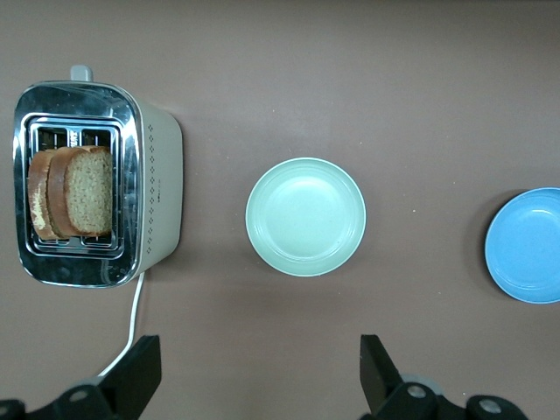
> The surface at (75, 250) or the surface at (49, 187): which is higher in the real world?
the surface at (49, 187)
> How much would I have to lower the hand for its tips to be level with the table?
42.6 centimeters
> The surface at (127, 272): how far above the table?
18.0 centimeters
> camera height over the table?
58.3 centimeters
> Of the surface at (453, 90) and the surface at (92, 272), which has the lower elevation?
the surface at (453, 90)
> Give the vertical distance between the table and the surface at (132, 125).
18.2 centimeters
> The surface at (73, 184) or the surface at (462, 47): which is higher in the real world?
the surface at (73, 184)
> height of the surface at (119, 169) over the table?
18.0 centimeters
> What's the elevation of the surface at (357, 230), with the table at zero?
1.9 centimeters
